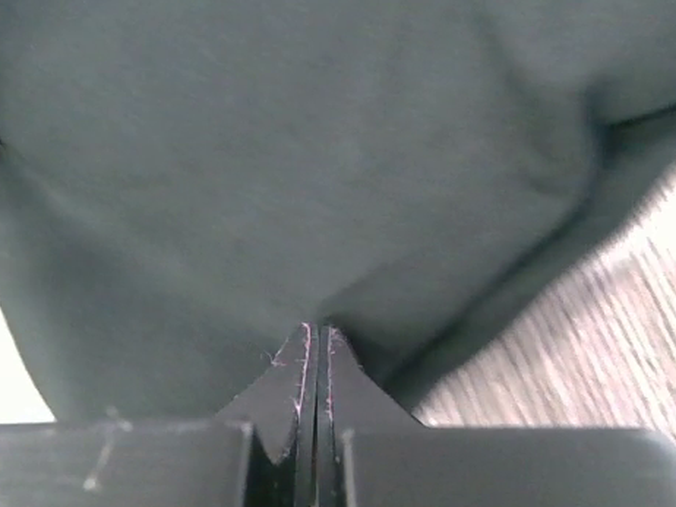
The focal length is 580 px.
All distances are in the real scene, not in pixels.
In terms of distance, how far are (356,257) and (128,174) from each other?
83mm

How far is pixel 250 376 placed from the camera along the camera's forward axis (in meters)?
0.173

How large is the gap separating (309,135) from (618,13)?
0.075 m

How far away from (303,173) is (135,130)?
0.200 ft

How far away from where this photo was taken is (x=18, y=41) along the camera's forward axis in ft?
0.642

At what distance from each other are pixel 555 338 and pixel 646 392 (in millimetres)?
23

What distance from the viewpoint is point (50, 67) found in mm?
190

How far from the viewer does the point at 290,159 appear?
6.12 inches

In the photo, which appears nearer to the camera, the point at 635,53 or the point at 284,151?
the point at 635,53

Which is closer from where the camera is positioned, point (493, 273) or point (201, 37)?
point (493, 273)

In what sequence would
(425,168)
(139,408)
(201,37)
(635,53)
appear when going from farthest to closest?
(139,408) > (201,37) > (425,168) > (635,53)

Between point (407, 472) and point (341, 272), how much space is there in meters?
0.115

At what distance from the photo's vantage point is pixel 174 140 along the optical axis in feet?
0.564

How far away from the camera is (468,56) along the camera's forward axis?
5.23 inches

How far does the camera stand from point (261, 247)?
16.3 cm

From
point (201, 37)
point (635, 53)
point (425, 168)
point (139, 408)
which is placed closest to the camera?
point (635, 53)

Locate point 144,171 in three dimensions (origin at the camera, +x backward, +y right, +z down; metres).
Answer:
(-0.179, -0.061, -0.026)

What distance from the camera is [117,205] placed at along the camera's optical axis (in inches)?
7.35

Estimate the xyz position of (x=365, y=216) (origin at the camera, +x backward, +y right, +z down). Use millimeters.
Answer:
(-148, 7, -9)

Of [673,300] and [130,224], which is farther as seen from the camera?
[130,224]

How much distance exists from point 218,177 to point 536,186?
8.8cm

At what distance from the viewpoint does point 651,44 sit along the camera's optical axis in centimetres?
11.7

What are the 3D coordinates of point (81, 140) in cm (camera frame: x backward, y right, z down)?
(-18.8, -8.5, -3.7)
